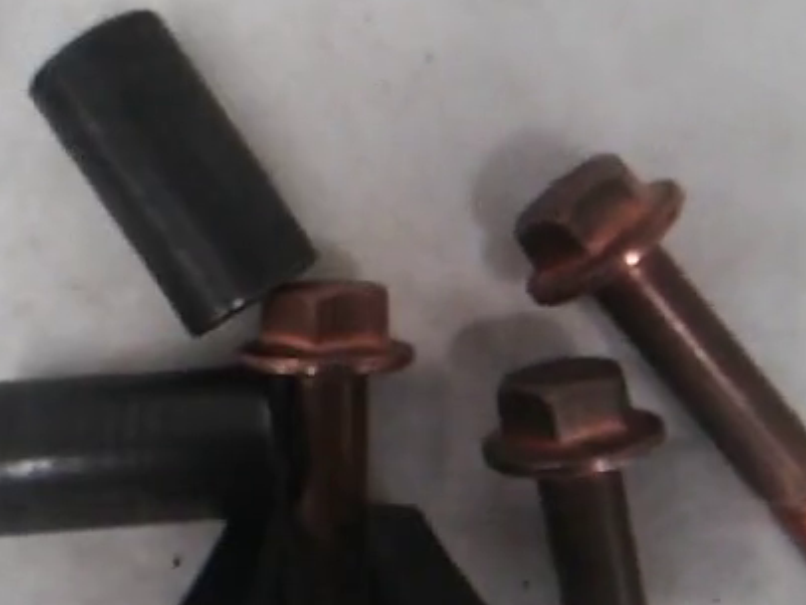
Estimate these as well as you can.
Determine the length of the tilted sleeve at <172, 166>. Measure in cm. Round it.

3 cm.

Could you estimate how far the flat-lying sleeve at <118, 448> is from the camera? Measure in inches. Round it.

4 in.

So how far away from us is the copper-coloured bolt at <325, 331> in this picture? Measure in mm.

101 mm.

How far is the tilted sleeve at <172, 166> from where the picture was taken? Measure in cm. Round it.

10 cm.

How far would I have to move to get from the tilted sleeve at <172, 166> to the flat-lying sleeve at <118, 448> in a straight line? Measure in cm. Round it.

3 cm.

